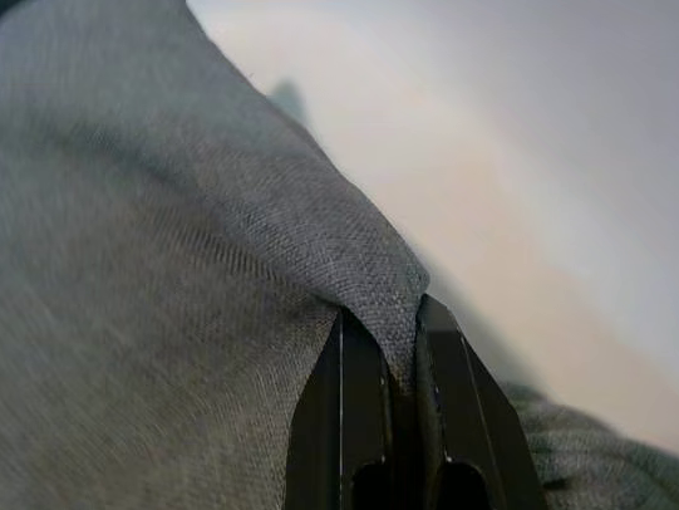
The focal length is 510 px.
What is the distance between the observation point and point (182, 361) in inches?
4.26

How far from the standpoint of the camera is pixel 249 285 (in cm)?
11.0

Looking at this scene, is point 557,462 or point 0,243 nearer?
point 557,462

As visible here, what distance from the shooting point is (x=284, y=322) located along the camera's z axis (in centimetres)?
10.6

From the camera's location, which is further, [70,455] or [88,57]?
[88,57]

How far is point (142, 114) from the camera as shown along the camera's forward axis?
126 millimetres

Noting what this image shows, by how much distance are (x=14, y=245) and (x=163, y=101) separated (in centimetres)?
5.0

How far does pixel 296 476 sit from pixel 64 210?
9.4cm

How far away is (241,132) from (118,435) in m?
0.068

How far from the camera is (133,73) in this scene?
13.7 centimetres

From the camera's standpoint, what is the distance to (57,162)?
131 mm

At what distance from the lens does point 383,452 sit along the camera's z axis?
2.61 inches

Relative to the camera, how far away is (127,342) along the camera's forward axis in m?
0.111

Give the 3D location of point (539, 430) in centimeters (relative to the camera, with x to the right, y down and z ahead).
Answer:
(3.4, 3.0, 8.7)

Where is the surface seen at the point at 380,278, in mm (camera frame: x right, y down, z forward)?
(7, 4, 88)

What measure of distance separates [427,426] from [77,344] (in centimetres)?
7.8

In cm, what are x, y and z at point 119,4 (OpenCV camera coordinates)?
(-6.7, -7.6, 15.2)

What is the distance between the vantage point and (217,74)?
136 millimetres

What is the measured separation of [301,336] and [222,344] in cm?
1.8

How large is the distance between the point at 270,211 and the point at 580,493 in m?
0.072
